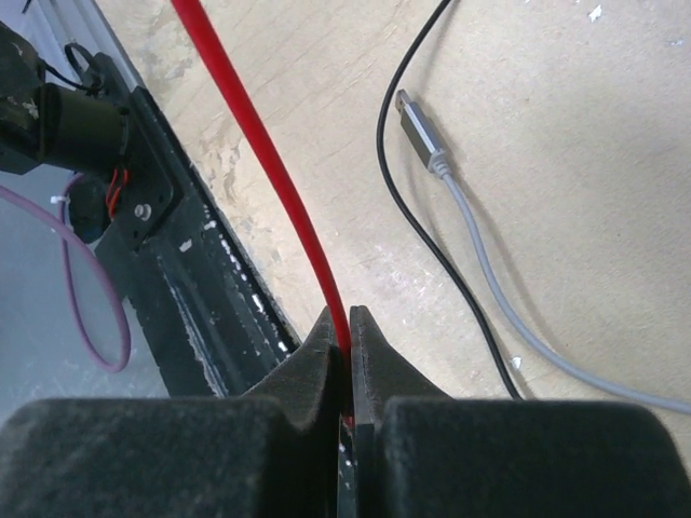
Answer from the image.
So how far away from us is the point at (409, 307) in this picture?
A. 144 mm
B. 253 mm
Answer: B.
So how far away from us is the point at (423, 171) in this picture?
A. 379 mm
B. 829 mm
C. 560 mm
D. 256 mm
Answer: D.
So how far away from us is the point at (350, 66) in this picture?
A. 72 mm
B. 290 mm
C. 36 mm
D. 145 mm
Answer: B.
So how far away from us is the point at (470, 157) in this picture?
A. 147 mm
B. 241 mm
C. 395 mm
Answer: B.
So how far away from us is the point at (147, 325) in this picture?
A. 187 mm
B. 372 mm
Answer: B.
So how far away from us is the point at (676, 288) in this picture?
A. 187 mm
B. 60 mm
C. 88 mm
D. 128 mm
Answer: A.
